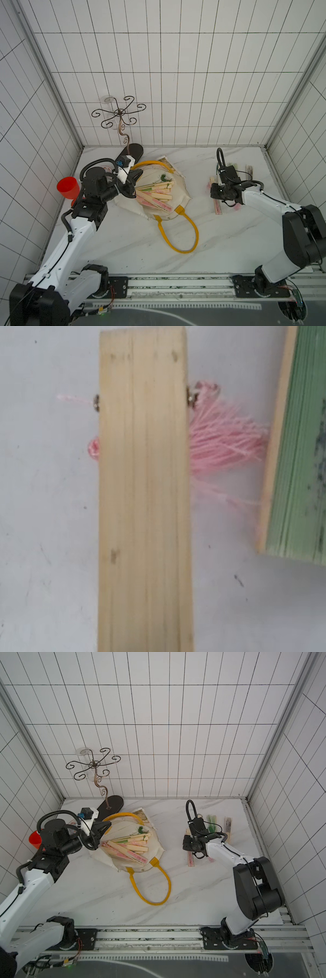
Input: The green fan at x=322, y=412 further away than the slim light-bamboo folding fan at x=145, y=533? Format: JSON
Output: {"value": true}
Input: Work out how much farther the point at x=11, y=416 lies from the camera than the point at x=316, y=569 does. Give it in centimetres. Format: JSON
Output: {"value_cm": 2.6}
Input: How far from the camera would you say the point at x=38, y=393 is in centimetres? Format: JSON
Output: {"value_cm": 17.5}
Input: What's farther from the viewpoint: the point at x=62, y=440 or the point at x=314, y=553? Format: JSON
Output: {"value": "point at x=62, y=440"}
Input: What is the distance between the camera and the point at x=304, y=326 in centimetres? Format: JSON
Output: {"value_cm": 15.2}
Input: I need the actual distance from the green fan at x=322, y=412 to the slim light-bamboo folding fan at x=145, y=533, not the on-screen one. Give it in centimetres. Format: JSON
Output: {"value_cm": 9.3}
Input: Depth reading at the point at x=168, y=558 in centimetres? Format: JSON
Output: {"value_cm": 8.5}
